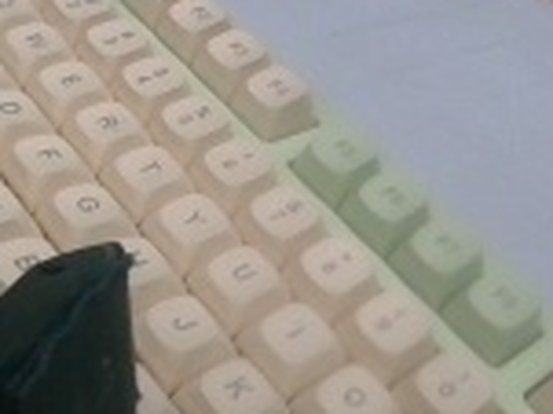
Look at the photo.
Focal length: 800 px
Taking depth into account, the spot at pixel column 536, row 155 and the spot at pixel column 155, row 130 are 15.9 cm apart.
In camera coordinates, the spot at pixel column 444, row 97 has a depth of 31.5 cm.
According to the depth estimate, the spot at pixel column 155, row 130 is 20.6 cm from the camera.
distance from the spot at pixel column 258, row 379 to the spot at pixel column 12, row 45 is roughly 11.6 cm
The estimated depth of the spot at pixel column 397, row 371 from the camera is 16.3 cm.
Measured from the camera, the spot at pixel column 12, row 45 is 21.6 cm away.
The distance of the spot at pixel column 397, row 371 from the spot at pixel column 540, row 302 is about 4.5 cm.
